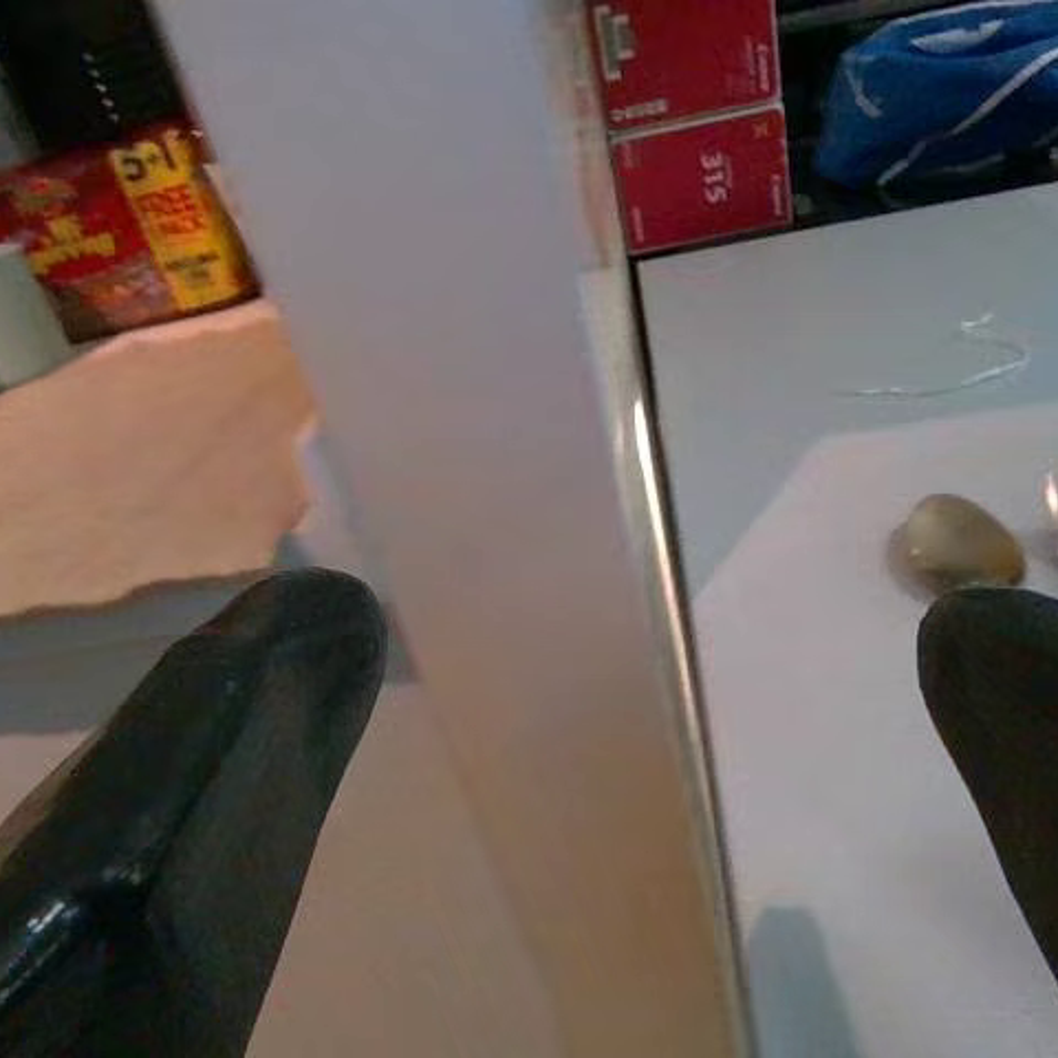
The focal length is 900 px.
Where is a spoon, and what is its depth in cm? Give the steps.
Location: (959, 541)
Opposite edges: (888, 552), (1012, 534)
Span in the image = sqrt((1012 - 888)**2 + (552 - 534)**2) = 125 px
Actual span ~ 4.2 cm
Distance = focal length * actual span / span in the image = 900 * 4.2 / 125 = 30.2 cm
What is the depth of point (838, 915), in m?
0.21
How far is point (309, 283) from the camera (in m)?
0.25
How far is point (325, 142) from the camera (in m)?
0.23
